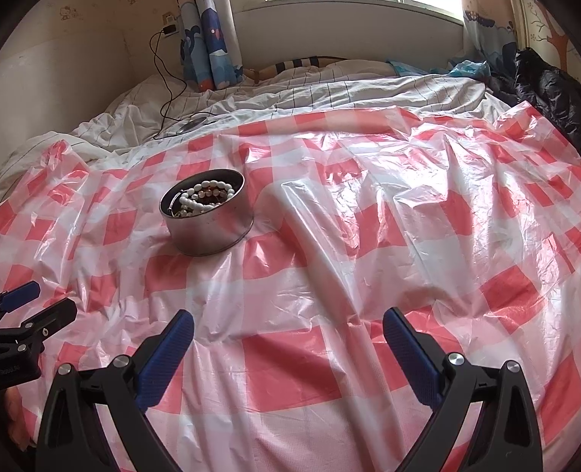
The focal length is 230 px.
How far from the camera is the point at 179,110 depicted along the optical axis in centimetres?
69.8

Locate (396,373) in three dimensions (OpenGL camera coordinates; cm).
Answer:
(6.2, -8.0, -10.9)

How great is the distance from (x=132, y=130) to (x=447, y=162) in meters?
0.87

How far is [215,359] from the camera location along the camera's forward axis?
0.14m

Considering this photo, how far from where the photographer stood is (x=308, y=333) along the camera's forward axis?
0.475 ft

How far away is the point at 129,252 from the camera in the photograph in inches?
9.34

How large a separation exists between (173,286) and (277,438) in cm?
15.6

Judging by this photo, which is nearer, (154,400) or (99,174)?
(154,400)

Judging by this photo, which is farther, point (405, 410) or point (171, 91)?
point (171, 91)

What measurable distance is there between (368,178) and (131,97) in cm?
90.5

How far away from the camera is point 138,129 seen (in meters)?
0.63

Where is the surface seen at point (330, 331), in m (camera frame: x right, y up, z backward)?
(0.026, -0.063, -0.143)

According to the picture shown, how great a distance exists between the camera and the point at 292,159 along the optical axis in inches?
12.47

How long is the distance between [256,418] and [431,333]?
5.00 inches

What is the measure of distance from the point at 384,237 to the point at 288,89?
72.8cm

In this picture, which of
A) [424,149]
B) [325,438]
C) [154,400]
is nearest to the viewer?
[154,400]

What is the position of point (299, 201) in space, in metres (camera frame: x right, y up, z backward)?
(0.009, 0.034, -0.227)

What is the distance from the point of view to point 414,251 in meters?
0.18

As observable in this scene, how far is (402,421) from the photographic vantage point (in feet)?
0.28

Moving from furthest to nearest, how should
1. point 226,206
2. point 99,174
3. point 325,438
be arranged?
1. point 99,174
2. point 226,206
3. point 325,438

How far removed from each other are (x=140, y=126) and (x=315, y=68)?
71.6 cm

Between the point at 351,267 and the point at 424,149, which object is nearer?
the point at 351,267

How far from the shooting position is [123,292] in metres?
0.20
